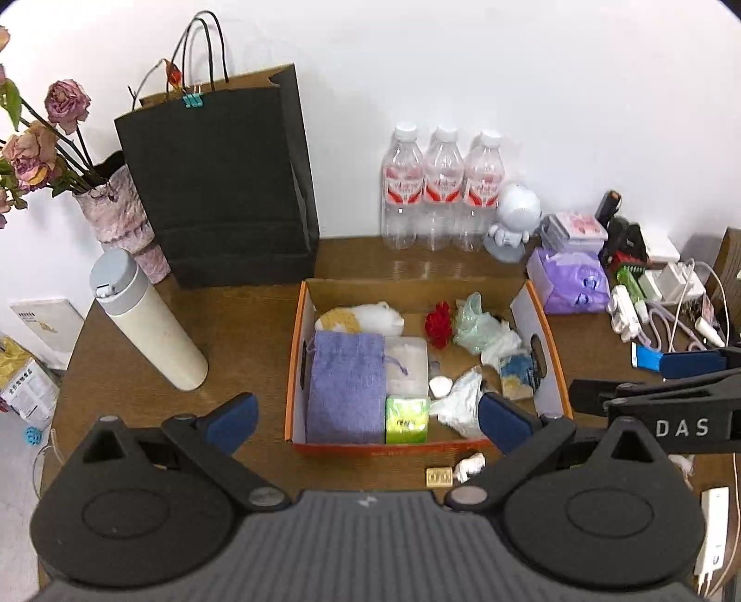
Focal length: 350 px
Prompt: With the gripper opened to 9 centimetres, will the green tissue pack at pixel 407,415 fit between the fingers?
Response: Yes

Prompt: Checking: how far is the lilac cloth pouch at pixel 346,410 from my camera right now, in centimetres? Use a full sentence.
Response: The lilac cloth pouch at pixel 346,410 has a depth from the camera of 38.7 centimetres.

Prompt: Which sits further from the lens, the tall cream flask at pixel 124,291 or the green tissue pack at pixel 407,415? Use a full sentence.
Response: Of the two, the green tissue pack at pixel 407,415 and the tall cream flask at pixel 124,291, the farther is the green tissue pack.

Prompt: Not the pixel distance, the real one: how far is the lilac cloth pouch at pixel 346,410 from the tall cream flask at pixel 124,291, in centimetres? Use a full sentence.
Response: The distance separating the lilac cloth pouch at pixel 346,410 and the tall cream flask at pixel 124,291 is roughly 27.5 centimetres.

